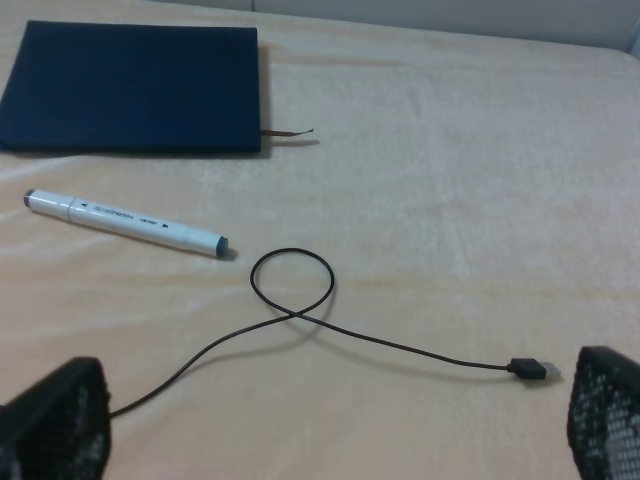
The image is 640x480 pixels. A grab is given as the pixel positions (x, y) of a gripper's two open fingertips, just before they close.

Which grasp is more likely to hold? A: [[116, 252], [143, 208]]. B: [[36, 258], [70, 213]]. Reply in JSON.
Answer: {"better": "A", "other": "finger_hits_object"}

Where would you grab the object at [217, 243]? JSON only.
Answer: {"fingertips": [[106, 254], [135, 203]]}

